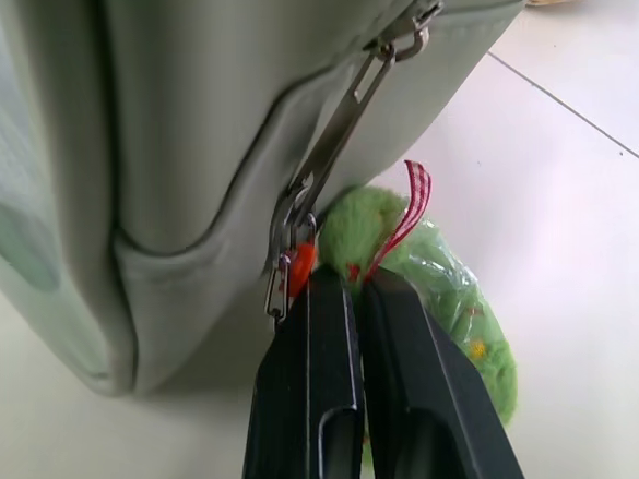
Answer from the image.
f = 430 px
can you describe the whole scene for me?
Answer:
a grey bag with a metal zipper pull fills the upper left, resting on a pale surface with a thin dark line across it. black gripper jaws come up from the bottom towards metal links and a small orange-red piece. behind them is a fuzzy green item with clear plastic around it and a red and white checked ribbon.
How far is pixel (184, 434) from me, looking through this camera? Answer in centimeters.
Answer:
9.0 cm.
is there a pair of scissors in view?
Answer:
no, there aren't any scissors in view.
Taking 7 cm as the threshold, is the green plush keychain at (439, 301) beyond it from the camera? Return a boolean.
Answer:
True
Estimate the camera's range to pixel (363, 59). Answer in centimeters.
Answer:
6.5 cm.
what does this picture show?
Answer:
a black gripper reaching in next to a grey bag, where a fuzzy green item in clear plastic sits by some metal hardware.
